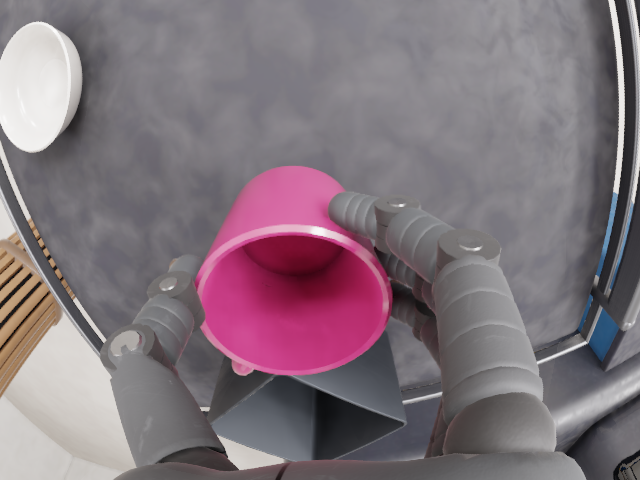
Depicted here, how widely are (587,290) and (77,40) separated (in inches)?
28.38

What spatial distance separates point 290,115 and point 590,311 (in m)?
0.52

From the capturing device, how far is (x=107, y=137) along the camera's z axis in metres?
0.25

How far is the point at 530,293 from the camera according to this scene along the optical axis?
347 millimetres

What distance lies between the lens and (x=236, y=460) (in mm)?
2568

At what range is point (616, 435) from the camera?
58.4 cm

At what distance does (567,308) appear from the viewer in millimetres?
365

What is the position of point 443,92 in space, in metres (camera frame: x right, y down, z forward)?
(0.108, -0.129, 0.238)

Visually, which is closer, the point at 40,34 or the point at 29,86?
the point at 40,34

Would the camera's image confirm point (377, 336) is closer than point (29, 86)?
Yes

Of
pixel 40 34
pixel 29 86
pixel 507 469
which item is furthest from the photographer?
pixel 29 86

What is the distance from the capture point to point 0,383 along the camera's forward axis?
0.37 metres

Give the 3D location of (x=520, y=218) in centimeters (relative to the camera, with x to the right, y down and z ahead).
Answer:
(22.0, -2.4, 29.5)

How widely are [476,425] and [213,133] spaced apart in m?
0.28

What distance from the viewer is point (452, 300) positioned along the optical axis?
0.06 meters

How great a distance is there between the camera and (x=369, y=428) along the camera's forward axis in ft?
0.95

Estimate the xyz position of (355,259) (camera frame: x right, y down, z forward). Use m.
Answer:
(0.021, 0.012, 0.184)

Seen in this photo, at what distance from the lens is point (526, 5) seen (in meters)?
0.19

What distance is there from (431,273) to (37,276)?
0.85 m

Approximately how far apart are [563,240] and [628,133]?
16.4cm

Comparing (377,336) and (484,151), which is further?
(484,151)

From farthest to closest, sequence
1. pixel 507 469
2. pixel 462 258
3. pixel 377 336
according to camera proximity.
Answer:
pixel 377 336, pixel 462 258, pixel 507 469

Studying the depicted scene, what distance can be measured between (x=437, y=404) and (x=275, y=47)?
113.9 cm
